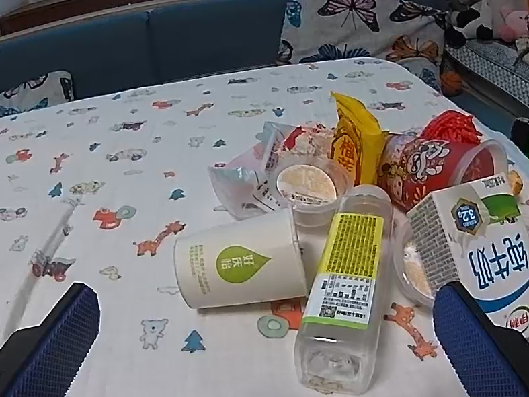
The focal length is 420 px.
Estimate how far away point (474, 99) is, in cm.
129.4
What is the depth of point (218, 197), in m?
0.407
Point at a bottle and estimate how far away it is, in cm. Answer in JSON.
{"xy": [336, 345], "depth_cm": 20.3}
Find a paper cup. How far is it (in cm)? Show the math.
Location: (250, 260)
Opposite edges: (230, 223), (246, 303)
Span in pixels = sqrt((246 - 230)^2 + (303 - 223)^2) = 82 px
Actual span ≈ 5.4 cm
Depth = focal length * actual span / span in pixels = 420 * 5.4 / 82 = 27.7 cm
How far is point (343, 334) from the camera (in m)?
0.202
